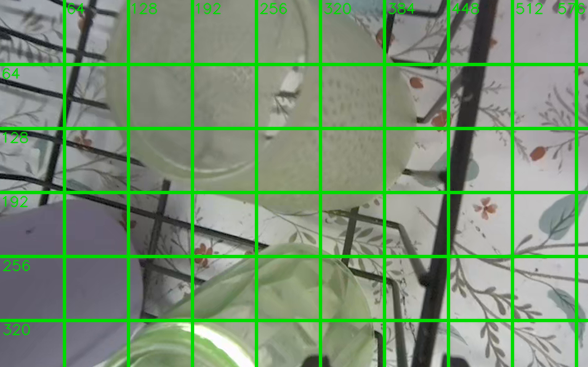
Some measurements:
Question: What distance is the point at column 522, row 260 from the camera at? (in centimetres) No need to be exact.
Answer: 19 centimetres

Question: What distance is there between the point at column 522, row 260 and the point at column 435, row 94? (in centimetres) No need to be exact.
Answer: 9 centimetres

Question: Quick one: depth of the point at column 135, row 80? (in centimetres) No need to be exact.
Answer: 11 centimetres

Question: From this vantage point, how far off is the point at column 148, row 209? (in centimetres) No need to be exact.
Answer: 29 centimetres

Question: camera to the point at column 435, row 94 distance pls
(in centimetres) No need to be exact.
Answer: 21 centimetres

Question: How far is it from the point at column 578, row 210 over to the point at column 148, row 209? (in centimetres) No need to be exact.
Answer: 25 centimetres

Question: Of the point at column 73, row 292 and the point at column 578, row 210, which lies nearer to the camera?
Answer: The point at column 578, row 210

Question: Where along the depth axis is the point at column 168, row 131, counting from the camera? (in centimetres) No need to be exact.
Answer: 11 centimetres

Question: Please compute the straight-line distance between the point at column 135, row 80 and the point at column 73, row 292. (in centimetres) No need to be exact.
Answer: 14 centimetres

